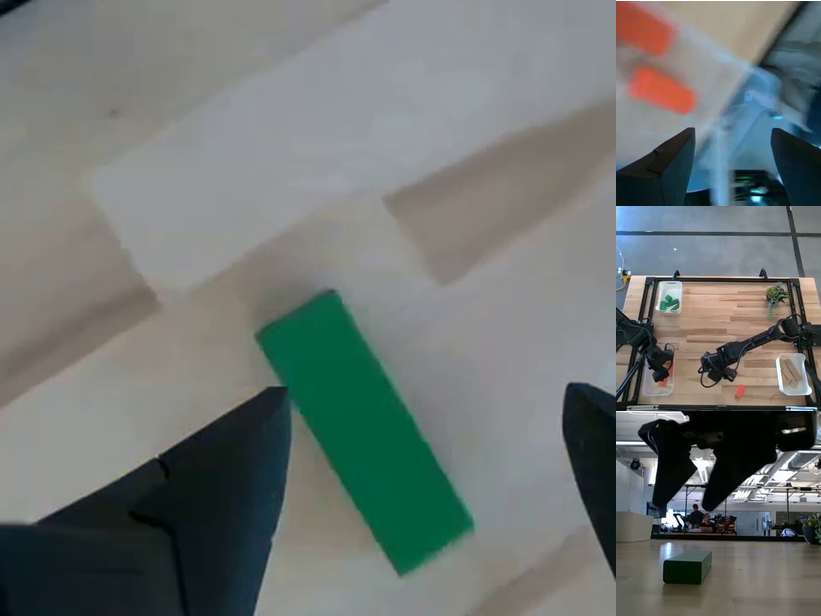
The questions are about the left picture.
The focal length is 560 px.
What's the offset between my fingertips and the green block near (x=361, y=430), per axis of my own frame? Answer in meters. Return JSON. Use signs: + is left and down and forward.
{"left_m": 0.016, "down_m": 0.026, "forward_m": 0.032}
